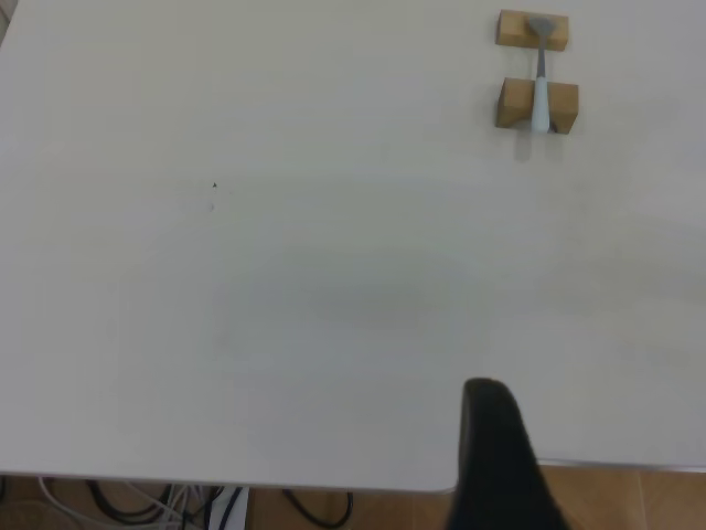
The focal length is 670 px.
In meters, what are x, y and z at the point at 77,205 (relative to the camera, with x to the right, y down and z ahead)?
(-0.228, -0.054, 0.551)

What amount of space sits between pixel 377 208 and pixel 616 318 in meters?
0.20

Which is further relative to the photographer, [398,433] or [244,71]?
[244,71]

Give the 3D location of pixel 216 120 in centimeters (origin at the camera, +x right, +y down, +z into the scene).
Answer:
(-12.4, -13.2, 58.7)

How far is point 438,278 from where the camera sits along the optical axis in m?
0.52

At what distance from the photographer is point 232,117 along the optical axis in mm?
588

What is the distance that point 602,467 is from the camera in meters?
0.47

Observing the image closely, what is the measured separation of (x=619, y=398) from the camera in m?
0.48

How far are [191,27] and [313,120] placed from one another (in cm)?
15.8

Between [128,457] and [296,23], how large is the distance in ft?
1.34

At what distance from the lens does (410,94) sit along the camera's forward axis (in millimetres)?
600

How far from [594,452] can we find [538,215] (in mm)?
188

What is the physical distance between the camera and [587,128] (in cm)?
58.3

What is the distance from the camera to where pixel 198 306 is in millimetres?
513

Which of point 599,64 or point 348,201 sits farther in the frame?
point 599,64

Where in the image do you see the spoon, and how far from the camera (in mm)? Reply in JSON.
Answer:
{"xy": [539, 89], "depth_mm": 547}

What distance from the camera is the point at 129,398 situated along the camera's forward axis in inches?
19.05
